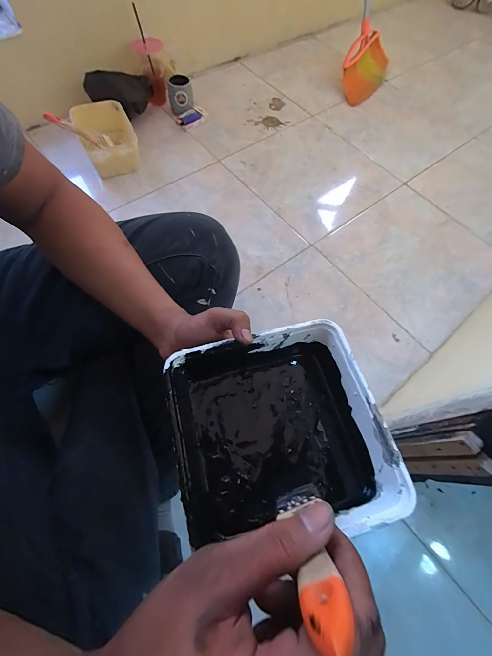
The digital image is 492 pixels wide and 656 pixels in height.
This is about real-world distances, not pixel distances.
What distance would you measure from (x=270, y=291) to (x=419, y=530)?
0.527 metres

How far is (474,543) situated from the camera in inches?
19.47

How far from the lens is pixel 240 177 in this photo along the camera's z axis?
0.855 meters

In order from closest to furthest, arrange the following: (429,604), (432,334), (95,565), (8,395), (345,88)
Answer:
(95,565) < (8,395) < (429,604) < (432,334) < (345,88)

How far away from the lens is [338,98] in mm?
1041

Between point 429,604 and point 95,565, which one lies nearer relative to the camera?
point 95,565

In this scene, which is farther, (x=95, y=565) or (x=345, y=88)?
(x=345, y=88)

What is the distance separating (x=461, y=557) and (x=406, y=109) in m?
1.329

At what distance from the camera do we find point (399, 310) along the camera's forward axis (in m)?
0.684

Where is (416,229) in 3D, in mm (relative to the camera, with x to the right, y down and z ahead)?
(462, -267, 793)

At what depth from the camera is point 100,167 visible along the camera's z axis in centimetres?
78.0

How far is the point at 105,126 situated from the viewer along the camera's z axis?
2.849 feet

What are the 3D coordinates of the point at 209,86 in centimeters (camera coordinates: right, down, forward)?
(-12.8, -84.8, 102.9)

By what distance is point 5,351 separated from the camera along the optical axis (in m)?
0.401

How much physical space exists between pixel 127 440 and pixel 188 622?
0.977 feet

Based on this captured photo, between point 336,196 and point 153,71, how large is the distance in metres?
0.683

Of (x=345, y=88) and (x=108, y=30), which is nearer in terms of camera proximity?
(x=108, y=30)

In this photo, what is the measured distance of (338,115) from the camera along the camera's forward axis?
99.8 centimetres

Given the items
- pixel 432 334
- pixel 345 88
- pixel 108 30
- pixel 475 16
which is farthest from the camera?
pixel 475 16

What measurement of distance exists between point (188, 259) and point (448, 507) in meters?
0.612

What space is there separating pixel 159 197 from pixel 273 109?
1.804 ft

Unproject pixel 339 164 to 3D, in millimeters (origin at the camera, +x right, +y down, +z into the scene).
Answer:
(283, -492, 882)

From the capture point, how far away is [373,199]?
2.745ft
